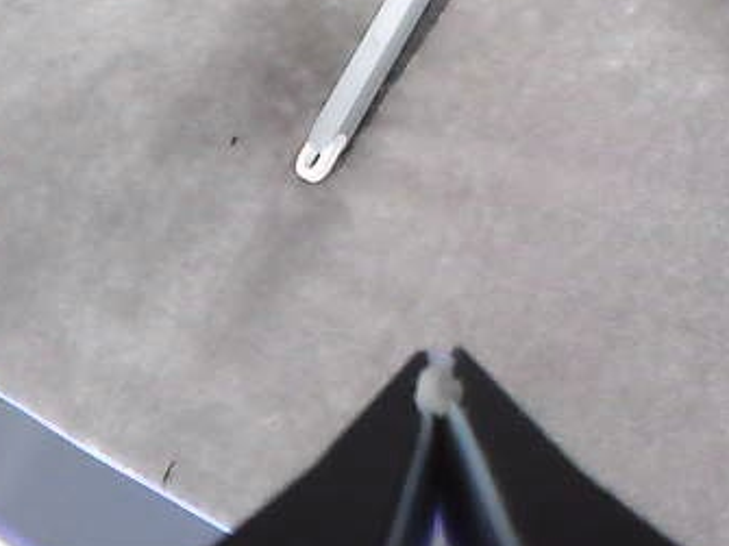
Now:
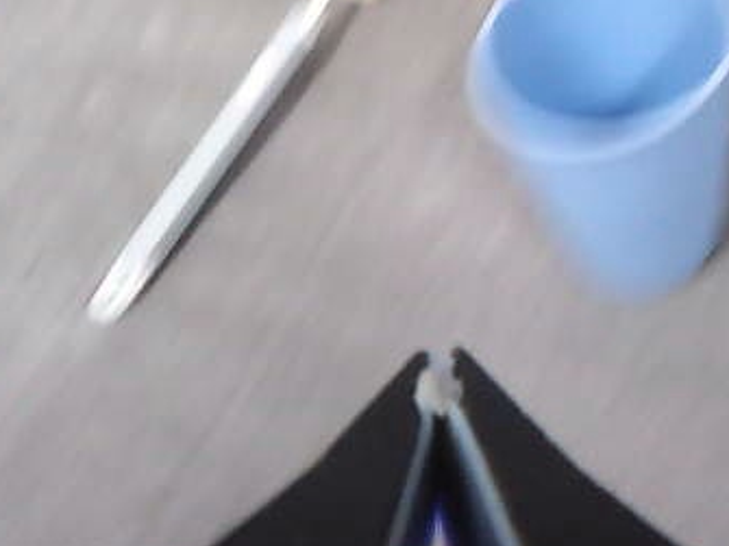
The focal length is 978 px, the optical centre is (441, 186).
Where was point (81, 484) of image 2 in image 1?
[305, 338]
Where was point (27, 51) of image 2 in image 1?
out of view
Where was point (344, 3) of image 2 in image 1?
out of view
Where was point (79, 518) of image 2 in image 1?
[307, 370]
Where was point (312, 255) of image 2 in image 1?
[509, 111]
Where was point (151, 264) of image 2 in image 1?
[349, 130]
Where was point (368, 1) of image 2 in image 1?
out of view
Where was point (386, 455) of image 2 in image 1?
on the gripper
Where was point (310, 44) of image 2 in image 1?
out of view
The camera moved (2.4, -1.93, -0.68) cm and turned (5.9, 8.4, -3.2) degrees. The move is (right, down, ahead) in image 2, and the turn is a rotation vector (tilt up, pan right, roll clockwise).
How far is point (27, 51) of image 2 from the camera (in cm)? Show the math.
In image 1: out of view, so can't triangulate
Depth by eye ≈ 56.3 cm
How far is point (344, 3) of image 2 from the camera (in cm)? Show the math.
In image 1: out of view, so can't triangulate
Depth by eye ≈ 51.1 cm
